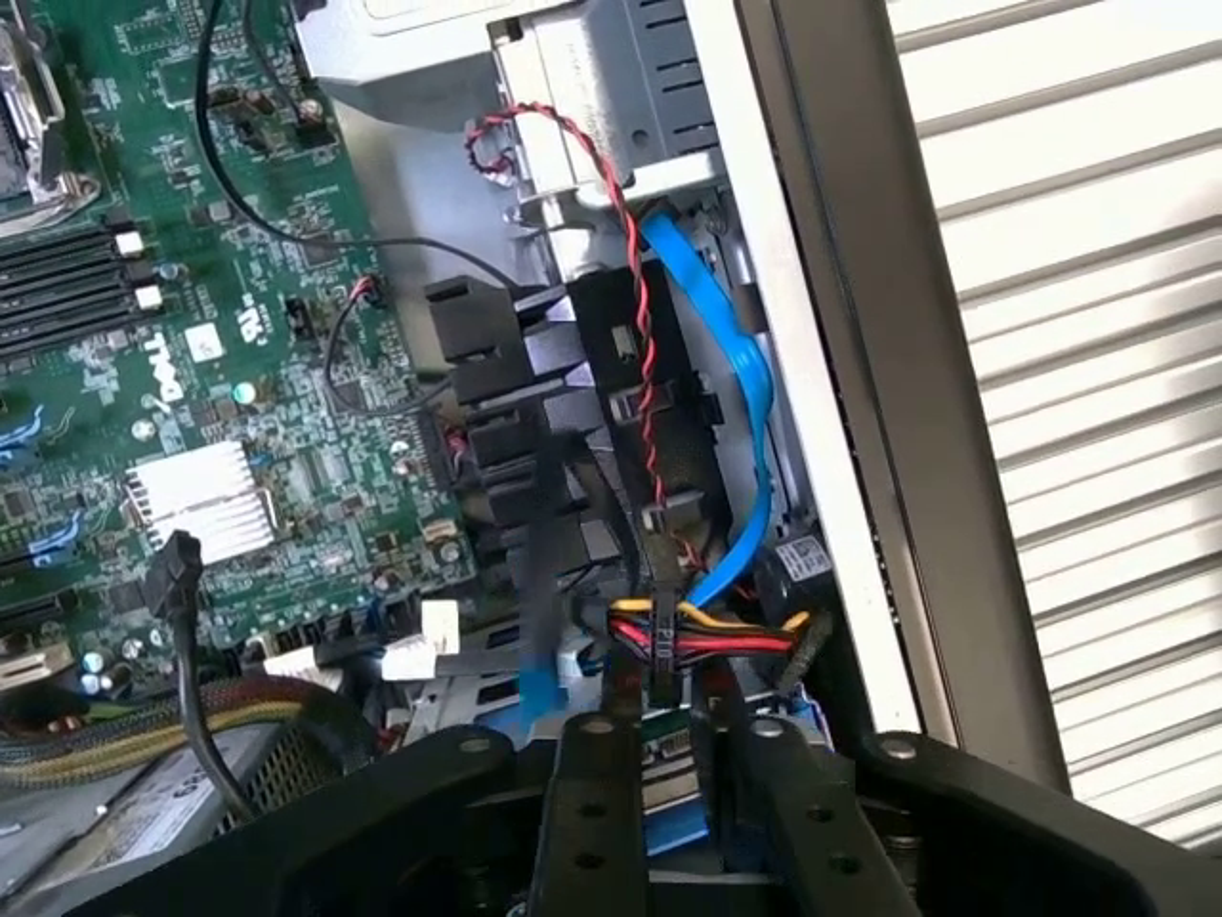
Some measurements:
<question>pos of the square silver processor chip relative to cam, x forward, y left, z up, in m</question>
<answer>(0.293, 0.160, -0.010)</answer>
